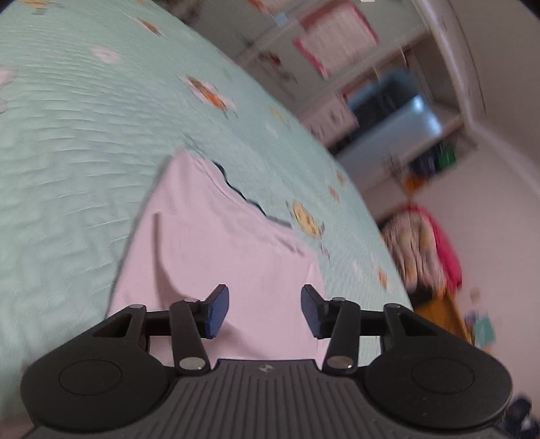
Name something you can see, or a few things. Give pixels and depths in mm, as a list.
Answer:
- mint quilted bedspread (74, 142): 165 mm

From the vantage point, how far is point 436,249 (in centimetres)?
142.8

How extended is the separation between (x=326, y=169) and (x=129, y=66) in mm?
832

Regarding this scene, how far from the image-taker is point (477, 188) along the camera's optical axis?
1805 millimetres

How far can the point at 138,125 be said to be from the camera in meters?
0.25

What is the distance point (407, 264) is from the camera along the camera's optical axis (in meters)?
1.46

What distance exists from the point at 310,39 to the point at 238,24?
566mm

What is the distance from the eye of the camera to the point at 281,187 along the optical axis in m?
0.48

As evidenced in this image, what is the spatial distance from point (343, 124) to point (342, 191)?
1416mm

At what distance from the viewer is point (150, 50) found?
374 millimetres

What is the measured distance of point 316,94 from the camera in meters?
1.88

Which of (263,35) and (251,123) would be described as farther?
(263,35)

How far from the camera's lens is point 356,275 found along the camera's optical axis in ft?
1.84

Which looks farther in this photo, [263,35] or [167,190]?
[263,35]

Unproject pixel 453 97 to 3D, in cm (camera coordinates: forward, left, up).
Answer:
(190.1, -204.9, 143.9)

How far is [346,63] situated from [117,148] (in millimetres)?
2119

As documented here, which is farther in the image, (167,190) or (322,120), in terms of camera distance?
(322,120)

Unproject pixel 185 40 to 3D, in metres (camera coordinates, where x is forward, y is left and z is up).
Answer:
(0.593, 0.251, 0.589)
